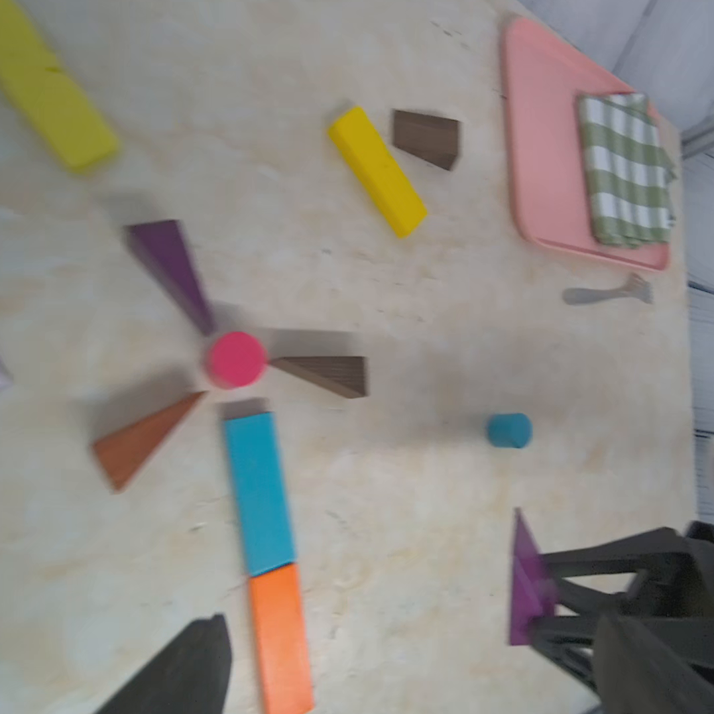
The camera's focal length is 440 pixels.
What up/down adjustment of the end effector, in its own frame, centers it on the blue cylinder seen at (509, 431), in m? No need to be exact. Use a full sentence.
The up/down move of the end effector in its own frame that lines it up with the blue cylinder seen at (509, 431) is 0.12 metres down.
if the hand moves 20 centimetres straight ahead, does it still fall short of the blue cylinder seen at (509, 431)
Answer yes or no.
yes
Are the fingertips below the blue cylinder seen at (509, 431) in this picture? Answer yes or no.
Yes.
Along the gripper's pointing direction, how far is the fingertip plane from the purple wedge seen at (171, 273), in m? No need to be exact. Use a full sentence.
Ignoring sideways offset, the purple wedge seen at (171, 273) is ahead of the fingertips along the tool axis by 0.17 metres.
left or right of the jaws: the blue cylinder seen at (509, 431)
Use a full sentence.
To bring the tool in line with the blue cylinder seen at (509, 431), nudge it right.
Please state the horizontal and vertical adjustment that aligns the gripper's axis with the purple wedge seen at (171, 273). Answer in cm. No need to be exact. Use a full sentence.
Aligning the claw with the purple wedge seen at (171, 273) in the gripper frame takes 12 centimetres left and 3 centimetres up.
